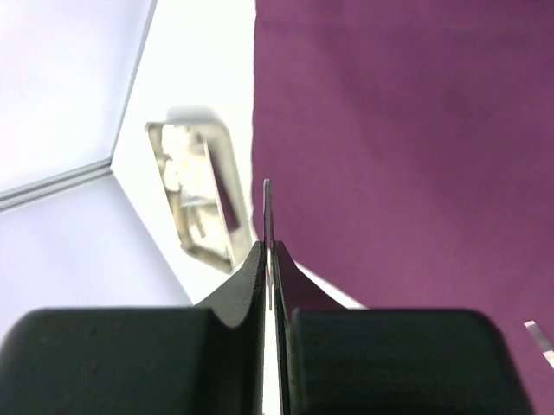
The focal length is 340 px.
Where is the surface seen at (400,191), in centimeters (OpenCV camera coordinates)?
(11.8, -1.4, 31.0)

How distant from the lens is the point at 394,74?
0.893 feet

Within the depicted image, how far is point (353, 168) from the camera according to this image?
0.335m

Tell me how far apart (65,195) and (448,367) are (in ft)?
2.956

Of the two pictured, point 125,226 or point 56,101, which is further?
point 125,226

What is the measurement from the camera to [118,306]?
2.452ft

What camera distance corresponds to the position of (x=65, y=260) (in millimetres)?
728

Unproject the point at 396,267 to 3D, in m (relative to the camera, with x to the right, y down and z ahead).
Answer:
(0.128, 0.064, 0.348)

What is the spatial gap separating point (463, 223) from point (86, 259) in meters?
0.755

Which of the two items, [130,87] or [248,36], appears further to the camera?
[130,87]

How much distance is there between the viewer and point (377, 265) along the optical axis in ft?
1.193

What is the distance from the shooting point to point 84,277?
2.411ft

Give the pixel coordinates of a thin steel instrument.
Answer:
(267,207)

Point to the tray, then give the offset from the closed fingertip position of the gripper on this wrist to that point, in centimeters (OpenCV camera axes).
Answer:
[195, 199], offset (-11.7, -3.1, 36.1)

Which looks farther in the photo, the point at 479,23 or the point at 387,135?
the point at 387,135

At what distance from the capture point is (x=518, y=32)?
21.0 cm

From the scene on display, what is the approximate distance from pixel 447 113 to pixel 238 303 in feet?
0.802

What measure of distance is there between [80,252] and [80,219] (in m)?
0.079

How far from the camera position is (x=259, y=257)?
127 mm
